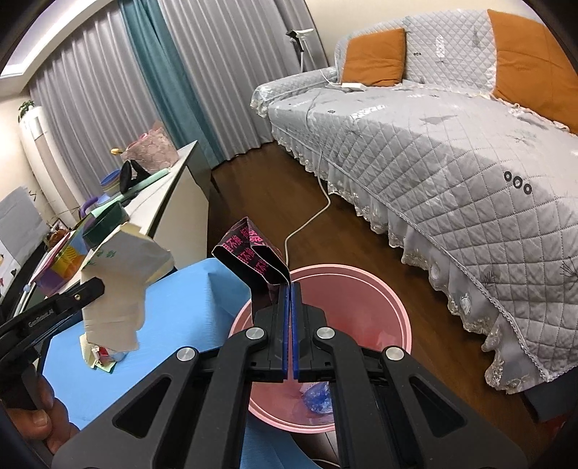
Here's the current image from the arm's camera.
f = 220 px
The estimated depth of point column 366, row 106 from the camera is 543 millimetres.
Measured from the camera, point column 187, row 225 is 588 millimetres away.
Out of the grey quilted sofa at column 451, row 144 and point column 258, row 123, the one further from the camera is point column 258, row 123.
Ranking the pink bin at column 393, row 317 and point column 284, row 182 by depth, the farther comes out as point column 284, row 182.
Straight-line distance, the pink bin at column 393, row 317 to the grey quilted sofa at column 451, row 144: 283 millimetres.
